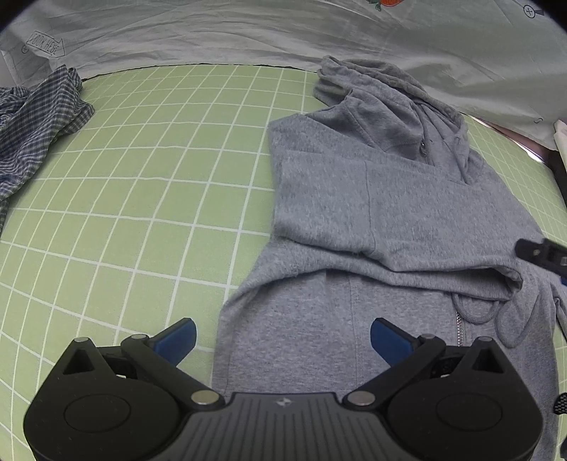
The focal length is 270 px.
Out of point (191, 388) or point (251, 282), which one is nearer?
point (191, 388)

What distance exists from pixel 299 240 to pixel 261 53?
0.385m

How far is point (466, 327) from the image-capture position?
18.0 centimetres

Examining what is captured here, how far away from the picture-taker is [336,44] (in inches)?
13.34

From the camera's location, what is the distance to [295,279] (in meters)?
0.178

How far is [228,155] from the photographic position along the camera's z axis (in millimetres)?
246

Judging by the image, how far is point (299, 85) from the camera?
1.084 feet

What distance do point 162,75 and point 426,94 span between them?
44.2 cm

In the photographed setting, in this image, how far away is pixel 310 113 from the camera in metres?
0.265

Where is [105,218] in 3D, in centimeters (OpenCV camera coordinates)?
(-16.3, -3.5, 20.2)

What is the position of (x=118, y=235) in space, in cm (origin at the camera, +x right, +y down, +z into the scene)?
(-14.1, -1.8, 19.5)

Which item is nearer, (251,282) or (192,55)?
(251,282)

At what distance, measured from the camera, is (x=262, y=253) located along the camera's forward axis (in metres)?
0.191

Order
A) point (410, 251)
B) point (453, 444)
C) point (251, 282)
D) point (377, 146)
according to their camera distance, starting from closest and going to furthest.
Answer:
point (453, 444) < point (251, 282) < point (410, 251) < point (377, 146)

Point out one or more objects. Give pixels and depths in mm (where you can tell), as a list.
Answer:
- grey zip hoodie [389, 220]: 211 mm
- green mat [141, 198]: 214 mm
- crumpled blue plaid shirt [32, 134]

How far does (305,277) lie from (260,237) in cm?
5.1

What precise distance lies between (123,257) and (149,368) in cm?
15.0

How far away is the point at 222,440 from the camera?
45 millimetres
